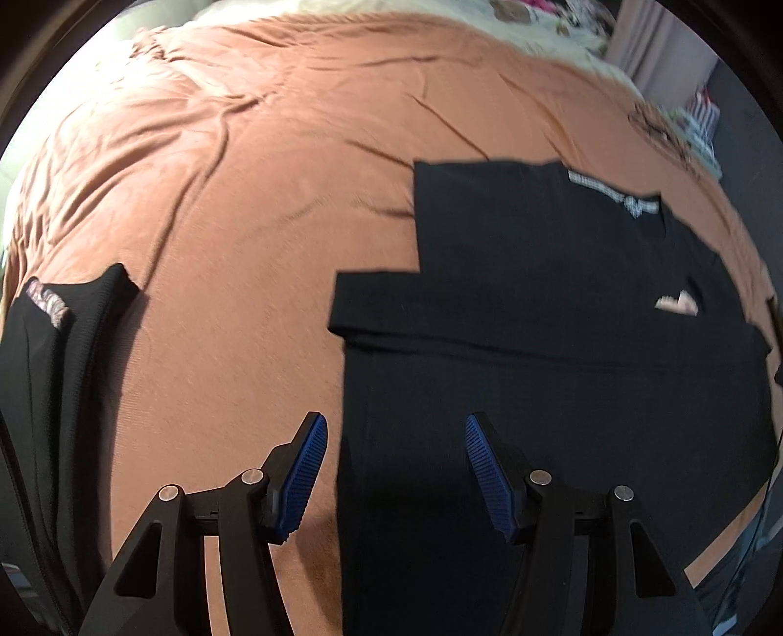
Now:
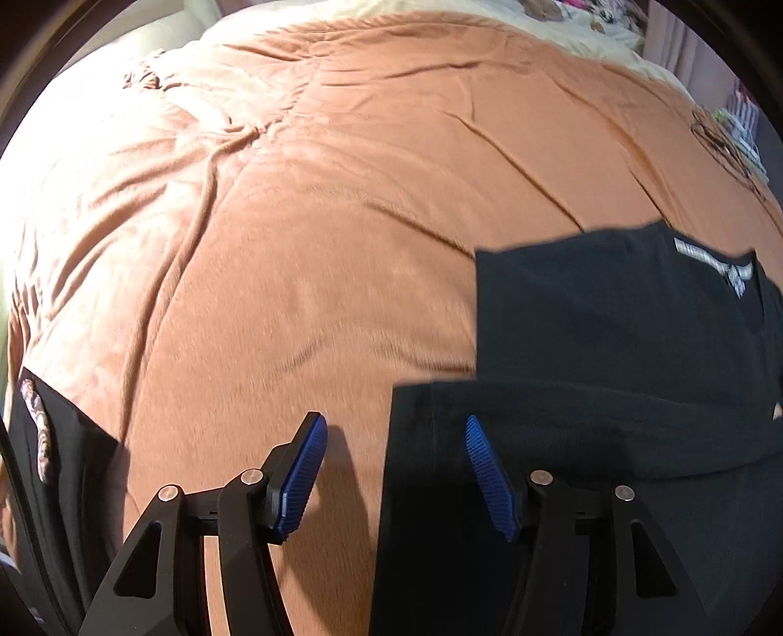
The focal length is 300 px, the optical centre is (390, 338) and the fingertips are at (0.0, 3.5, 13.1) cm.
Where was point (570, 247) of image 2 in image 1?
[479, 166]
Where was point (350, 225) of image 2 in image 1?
[334, 152]
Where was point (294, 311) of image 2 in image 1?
[298, 192]
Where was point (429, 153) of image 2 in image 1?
[389, 118]
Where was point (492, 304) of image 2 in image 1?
[425, 185]
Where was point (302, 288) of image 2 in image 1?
[303, 181]
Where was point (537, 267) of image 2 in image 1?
[455, 171]
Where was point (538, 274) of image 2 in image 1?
[456, 174]
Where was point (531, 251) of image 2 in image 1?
[452, 165]
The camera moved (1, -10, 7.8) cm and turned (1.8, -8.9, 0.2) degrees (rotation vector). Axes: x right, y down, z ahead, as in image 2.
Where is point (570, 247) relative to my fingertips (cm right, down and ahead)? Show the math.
Match in image 1: (479, 166)
Lens distortion: too large to triangulate
Depth by eye: about 15.0 cm
Right of the camera: about 10.7 cm
Down from the camera: about -5.4 cm
Offset = (right, down, depth) - fingertips = (10.7, -5.4, 15.0) - (0.0, 3.5, 13.1) = (10.7, -8.9, 1.9) cm
Between the fingers? no
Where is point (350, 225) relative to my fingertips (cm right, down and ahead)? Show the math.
Match in image 1: (334, 152)
Lens distortion: too large to triangulate
Depth by eye: about 18.0 cm
Right of the camera: about -2.6 cm
Down from the camera: about -7.2 cm
Offset = (right, down, depth) - fingertips = (-2.6, -7.2, 18.0) - (0.0, 3.5, 13.1) = (-2.6, -10.7, 4.9) cm
Between the fingers? no
